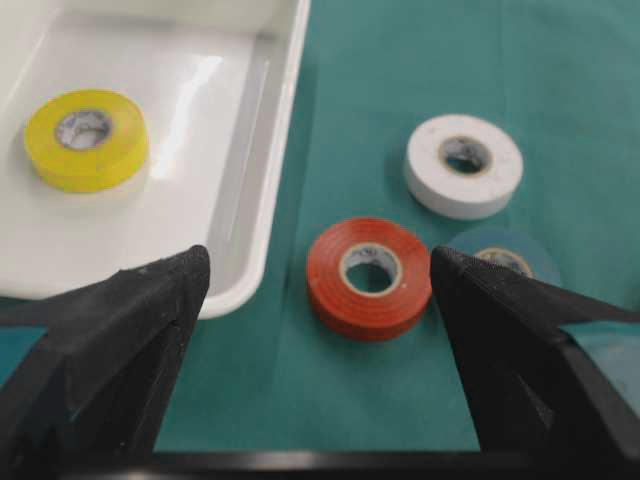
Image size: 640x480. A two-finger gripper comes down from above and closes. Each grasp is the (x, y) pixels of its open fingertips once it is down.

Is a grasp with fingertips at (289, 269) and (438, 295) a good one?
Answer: Yes

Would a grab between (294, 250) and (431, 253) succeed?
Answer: Yes

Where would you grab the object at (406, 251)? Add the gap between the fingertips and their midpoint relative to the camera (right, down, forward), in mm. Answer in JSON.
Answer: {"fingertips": [[292, 262], [439, 303]], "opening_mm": 90, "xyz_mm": [32, 28, 376]}

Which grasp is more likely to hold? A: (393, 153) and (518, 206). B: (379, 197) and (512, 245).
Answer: A

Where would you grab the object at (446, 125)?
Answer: [[396, 148], [523, 195]]

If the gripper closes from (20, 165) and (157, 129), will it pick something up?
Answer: Yes

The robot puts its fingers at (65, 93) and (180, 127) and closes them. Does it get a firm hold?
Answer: No

